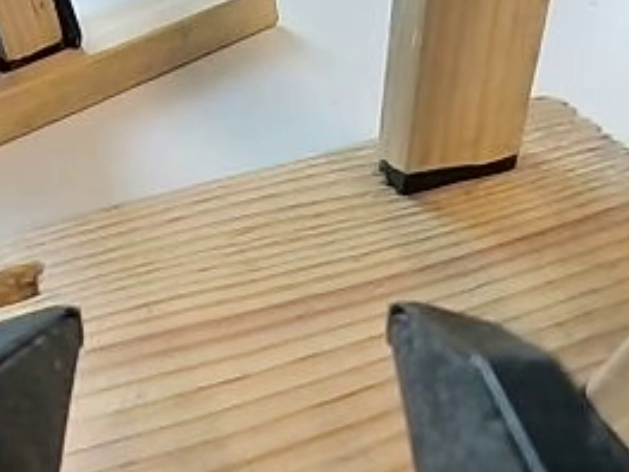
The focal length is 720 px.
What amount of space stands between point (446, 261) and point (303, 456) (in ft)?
0.212

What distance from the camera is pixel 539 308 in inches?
6.34

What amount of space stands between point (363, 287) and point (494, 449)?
9.9cm

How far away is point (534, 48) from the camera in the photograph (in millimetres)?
185

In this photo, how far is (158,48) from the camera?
0.289 metres

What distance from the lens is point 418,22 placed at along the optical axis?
174 millimetres

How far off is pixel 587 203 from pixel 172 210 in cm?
10.6

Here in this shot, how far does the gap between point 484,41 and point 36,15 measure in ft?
0.583

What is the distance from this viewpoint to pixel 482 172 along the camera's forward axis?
19.9 cm

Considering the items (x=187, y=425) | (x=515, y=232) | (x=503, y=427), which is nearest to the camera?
(x=503, y=427)

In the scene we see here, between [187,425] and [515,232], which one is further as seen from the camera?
[515,232]

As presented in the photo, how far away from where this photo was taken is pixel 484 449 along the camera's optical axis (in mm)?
70

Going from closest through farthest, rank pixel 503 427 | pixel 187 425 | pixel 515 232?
pixel 503 427 < pixel 187 425 < pixel 515 232

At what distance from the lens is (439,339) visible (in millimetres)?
84

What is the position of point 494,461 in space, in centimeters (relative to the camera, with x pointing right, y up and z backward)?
(1.7, -2.1, -6.8)

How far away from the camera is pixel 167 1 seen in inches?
11.95

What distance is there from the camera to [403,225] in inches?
7.27

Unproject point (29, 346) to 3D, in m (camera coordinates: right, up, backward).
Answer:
(-0.033, -0.013, -0.081)

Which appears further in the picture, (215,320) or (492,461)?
(215,320)

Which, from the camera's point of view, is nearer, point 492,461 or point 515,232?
point 492,461

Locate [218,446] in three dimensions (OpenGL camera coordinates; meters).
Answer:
(-0.018, -0.040, -0.132)

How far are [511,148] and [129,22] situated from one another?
6.73 inches

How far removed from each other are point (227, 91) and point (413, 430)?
0.204 meters
